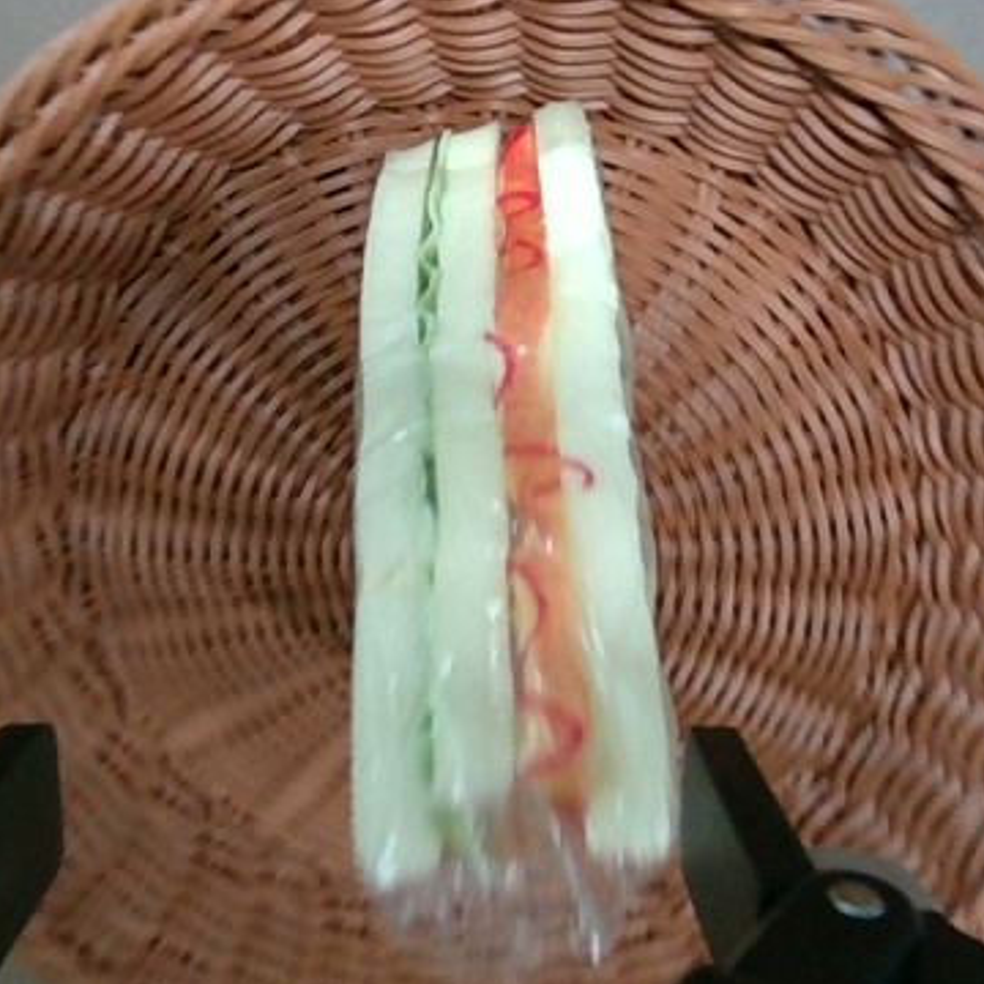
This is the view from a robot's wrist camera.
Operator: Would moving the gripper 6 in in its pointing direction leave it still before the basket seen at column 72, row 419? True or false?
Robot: False.
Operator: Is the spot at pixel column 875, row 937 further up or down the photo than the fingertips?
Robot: Down.
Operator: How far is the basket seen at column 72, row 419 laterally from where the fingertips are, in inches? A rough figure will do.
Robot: left: 3
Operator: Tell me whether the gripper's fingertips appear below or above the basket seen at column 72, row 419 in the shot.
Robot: Below.
